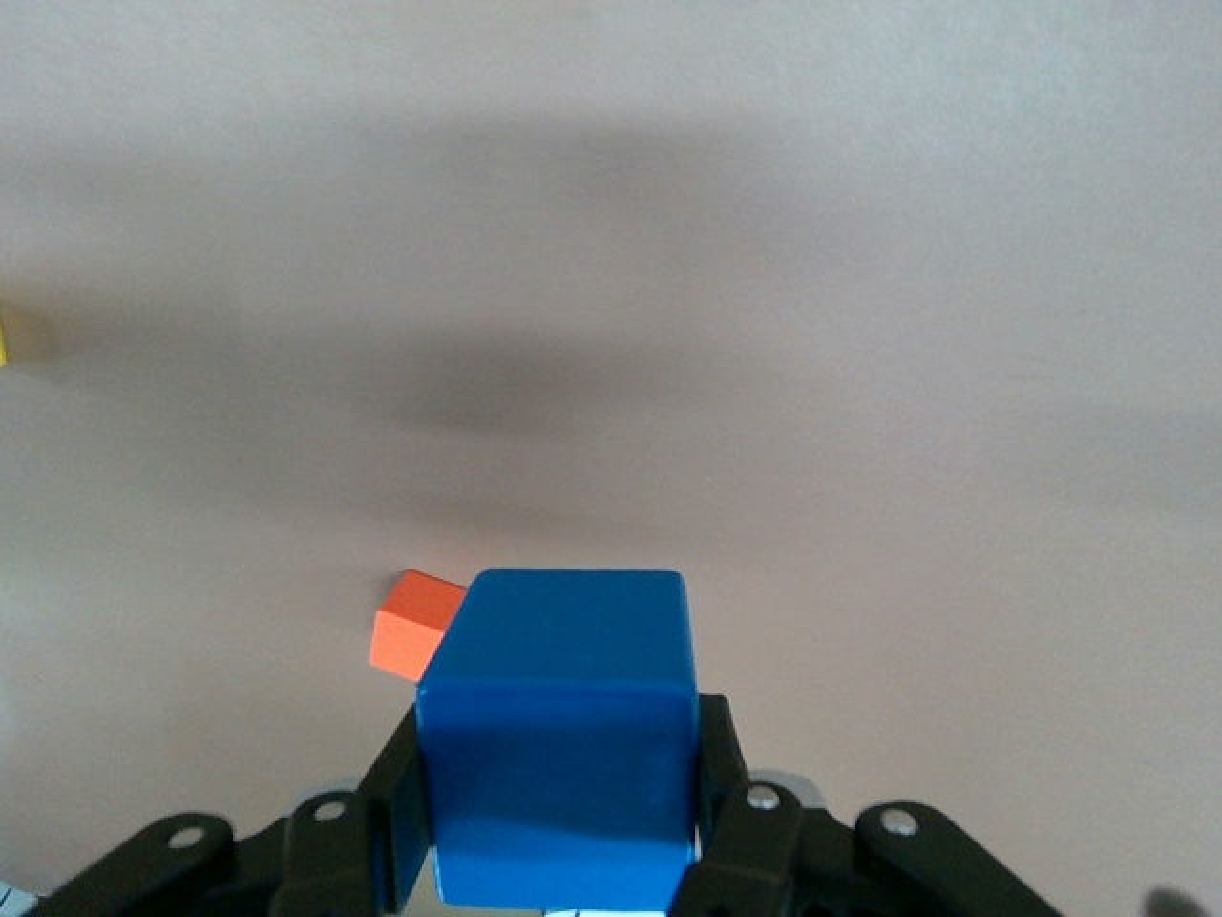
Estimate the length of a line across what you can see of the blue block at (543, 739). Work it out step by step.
Physical size ≈ 5.0 cm
Endpoints: (420, 738), (697, 741)
Apparent size = sqrt((697 - 420)^2 + (741 - 738)^2) = 277 px
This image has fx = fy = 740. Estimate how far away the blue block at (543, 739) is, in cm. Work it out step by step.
Depth = focal length * physical size / apparent size = 740 * 5.0 / 277 = 13.4 cm
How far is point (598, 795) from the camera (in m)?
0.131
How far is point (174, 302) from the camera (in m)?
0.458
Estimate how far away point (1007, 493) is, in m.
0.415
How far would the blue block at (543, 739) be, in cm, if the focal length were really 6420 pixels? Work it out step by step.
Depth = focal length * physical size / apparent size = 6420 * 5.0 / 277 = 115.9 cm
